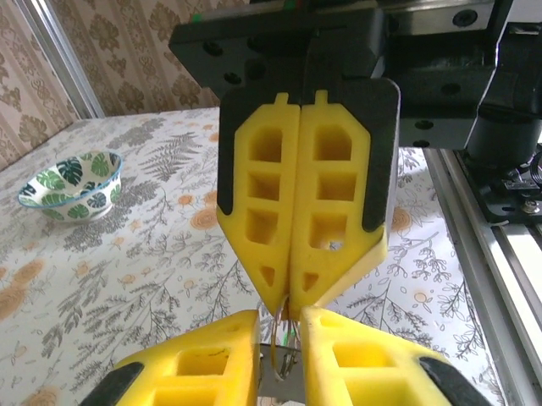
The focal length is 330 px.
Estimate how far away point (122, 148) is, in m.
0.586
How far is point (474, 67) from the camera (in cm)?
9.8
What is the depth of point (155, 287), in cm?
31.3
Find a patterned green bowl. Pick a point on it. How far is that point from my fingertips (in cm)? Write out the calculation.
Where the fingertips would meet: at (280, 324), depth ≈ 9.4 cm
Patterned green bowl: at (64, 190), depth ≈ 44.3 cm
Forward = object depth - fingertip depth = 44.3 - 9.4 = 34.9 cm
Right of the fingertips ≈ -28.5 cm
Down from the fingertips ≈ -5.2 cm
Total distance = √(forward² + right² + down²) = √(34.9² + (-28.5)² + (-5.2)²) = 45.4 cm
